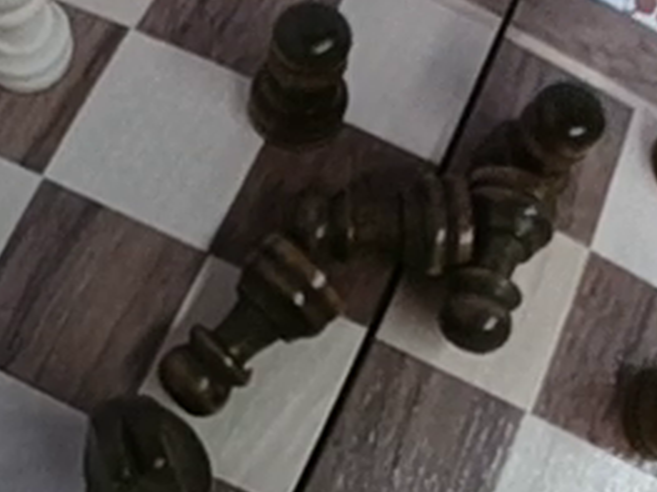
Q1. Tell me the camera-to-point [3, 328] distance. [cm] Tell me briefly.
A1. 12.3 cm from the camera.

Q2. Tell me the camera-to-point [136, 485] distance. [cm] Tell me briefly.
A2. 8.5 cm from the camera.

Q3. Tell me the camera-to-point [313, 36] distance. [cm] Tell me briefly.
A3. 11.6 cm from the camera.

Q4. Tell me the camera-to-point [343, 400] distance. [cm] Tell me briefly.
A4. 12.8 cm from the camera.

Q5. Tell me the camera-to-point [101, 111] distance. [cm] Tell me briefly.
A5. 13.6 cm from the camera.

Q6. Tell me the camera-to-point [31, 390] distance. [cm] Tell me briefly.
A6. 12.1 cm from the camera.

